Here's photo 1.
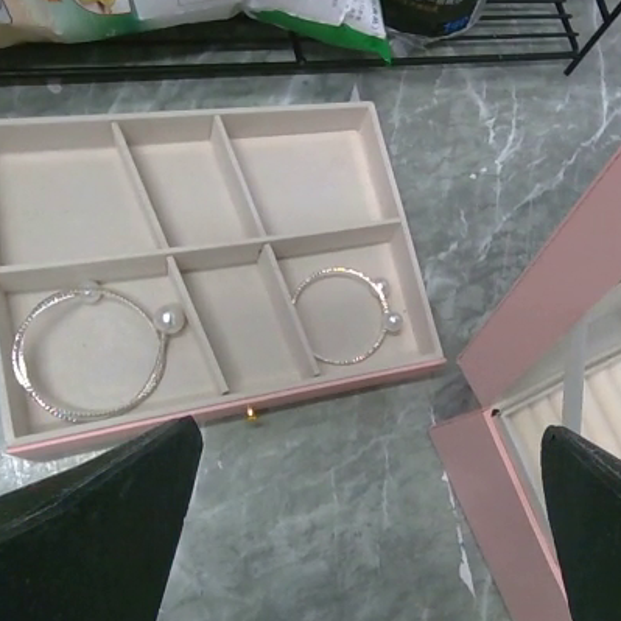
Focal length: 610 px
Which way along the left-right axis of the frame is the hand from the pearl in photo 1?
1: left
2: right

2

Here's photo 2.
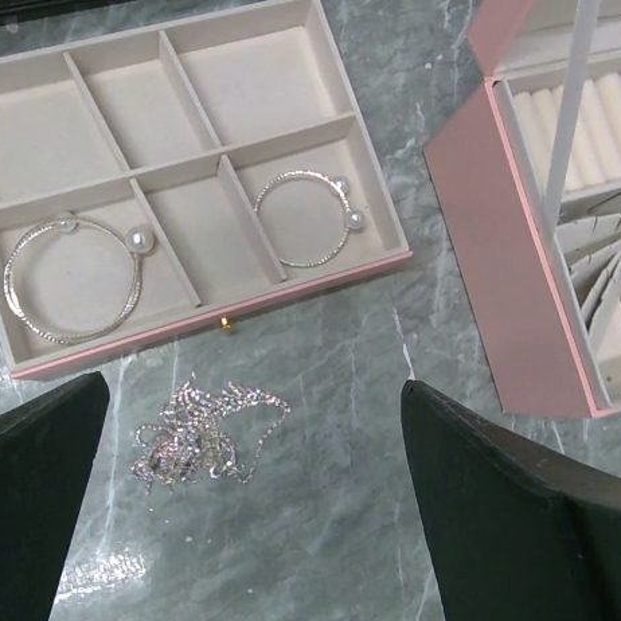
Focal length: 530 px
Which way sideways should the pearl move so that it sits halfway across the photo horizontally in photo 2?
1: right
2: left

1

